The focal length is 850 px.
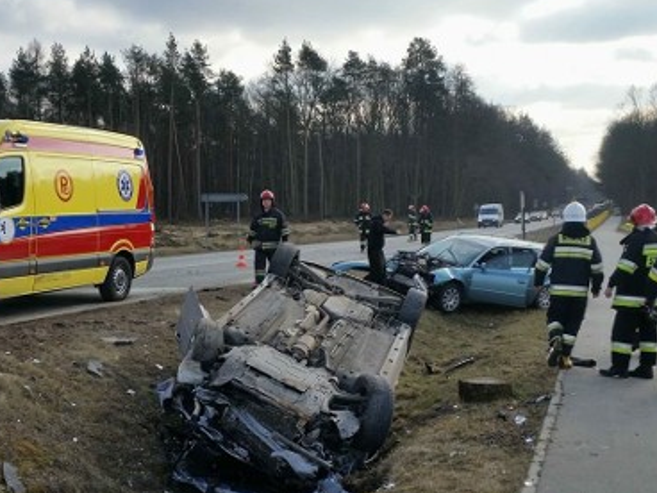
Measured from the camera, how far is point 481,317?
17.0 metres

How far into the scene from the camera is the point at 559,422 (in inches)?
307

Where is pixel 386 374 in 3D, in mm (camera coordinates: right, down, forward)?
(583, 1299, 8712)

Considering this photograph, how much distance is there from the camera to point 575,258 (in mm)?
9852

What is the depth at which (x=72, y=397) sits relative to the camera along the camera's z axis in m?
8.18

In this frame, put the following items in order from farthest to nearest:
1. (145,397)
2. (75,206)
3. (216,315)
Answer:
(216,315), (75,206), (145,397)

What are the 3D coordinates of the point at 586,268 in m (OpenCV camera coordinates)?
(2.86, 0.25, 9.87)

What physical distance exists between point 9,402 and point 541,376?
5820 mm

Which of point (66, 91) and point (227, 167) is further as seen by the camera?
point (227, 167)

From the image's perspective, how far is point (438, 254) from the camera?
1766 centimetres

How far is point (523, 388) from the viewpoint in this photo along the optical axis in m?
9.27

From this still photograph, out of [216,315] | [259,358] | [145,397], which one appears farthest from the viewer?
[216,315]

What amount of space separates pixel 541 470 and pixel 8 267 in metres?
6.46

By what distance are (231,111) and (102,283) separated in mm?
53095

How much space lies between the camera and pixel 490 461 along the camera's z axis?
6.77m

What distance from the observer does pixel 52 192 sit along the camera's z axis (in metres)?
10.5

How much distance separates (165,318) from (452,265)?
7.10 m

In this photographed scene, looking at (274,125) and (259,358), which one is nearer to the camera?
(259,358)

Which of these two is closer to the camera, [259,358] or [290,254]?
[259,358]

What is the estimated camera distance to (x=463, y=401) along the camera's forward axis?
8.95 m

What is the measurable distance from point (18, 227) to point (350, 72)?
65.4 metres

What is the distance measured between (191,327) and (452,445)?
2677mm

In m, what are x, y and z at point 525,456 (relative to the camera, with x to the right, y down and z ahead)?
(1.54, 1.65, 6.85)
